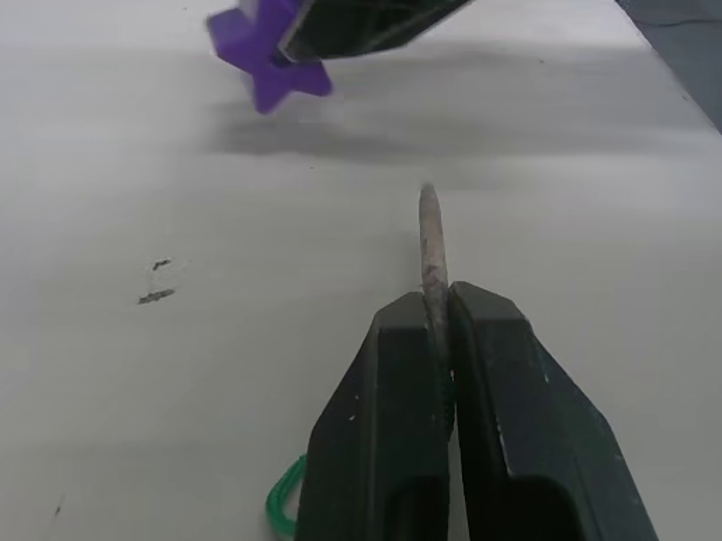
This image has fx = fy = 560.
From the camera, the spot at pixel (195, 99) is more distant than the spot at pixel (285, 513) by 90 mm.
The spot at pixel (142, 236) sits 139 mm from the camera.
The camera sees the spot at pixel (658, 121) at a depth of 183 mm.
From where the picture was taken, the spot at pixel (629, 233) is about 144 mm away.
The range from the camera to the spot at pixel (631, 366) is 114 mm.
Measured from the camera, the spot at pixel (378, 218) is 144 mm away.
